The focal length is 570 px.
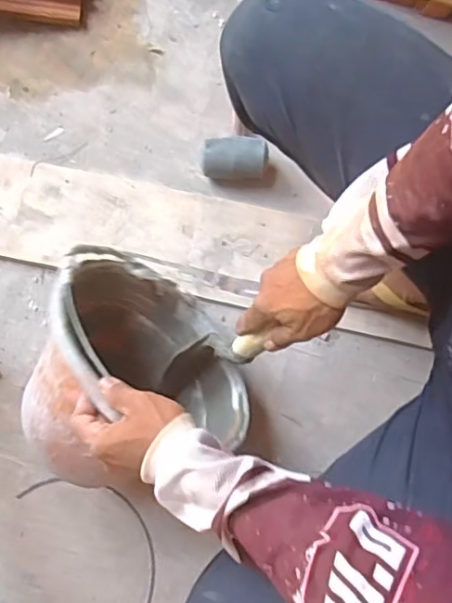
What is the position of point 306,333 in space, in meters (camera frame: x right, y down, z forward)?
(0.072, 0.027, 0.536)

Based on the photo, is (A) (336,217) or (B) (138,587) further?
(B) (138,587)

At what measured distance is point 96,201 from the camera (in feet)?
2.653

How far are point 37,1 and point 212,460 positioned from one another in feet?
2.402

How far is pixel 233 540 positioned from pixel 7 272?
52.6 cm

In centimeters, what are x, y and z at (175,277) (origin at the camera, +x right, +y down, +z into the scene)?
(-7.4, -3.6, 79.3)

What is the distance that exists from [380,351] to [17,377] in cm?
50.0

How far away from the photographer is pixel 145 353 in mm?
737

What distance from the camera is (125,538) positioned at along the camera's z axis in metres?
0.755

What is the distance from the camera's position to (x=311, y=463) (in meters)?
0.781

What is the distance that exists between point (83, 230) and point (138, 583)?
1.548ft

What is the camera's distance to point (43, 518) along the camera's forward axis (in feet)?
2.468

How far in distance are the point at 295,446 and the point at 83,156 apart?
20.13 inches

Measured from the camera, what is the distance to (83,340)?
0.543m

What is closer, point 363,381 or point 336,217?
point 336,217

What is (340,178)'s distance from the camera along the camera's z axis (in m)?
0.535

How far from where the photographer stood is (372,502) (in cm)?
43.0

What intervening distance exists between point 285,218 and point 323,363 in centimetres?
21.0

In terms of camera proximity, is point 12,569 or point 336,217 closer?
point 336,217

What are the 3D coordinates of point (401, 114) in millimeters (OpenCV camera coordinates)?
(152, -166, 503)

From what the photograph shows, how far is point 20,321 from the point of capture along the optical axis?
0.784 meters
